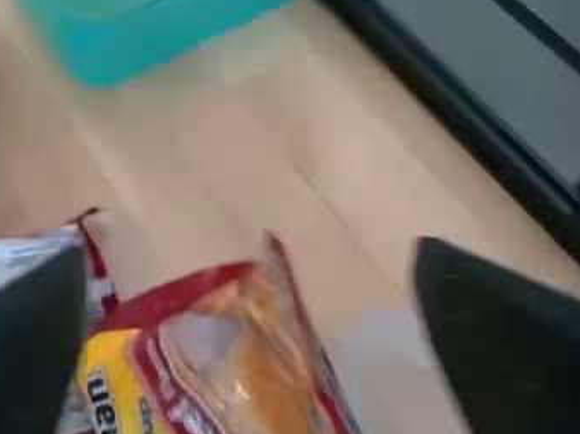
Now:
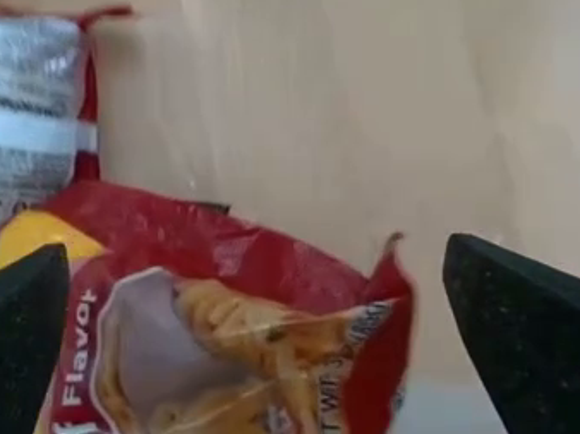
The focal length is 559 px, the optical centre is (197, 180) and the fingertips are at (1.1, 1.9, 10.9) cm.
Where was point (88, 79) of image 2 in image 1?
[93, 253]
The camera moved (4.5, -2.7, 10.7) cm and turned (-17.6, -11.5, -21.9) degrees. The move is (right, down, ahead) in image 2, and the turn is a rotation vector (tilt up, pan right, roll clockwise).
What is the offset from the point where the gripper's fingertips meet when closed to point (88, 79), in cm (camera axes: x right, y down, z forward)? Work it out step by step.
Match in image 1: (93, 253)
Lens distortion: small
With the camera's turn undone = (93, 253) rotated by (17.6, 11.5, 21.9) degrees = (217, 61)
Shift in x = 217 − 88 = 129 px
Pixels from centre = 217 − 197 = 20 px
Depth = (focal length × move right − pixels from centre × move ahead) / shift = (559 × 4.5 − 20 × 10.7) / 129 = (2515.5 − 214) / 129 = 2301.5 / 129 = 17.8 cm
Right of the camera = (x − centre x) × depth / focal length = (88 − 197) × 17.8 / 559 = -3.5 cm
Down from the camera = (y − centre y) × depth / focal length = (79 − 180) × 17.8 / 559 = -3.2 cm
Offset = (right, down, depth) − fingertips = (-3.5, -3.2, 17.8) − (1.1, 1.9, 10.9) = (-4.6, -5.1, 6.9) cm
Between the fingers? no
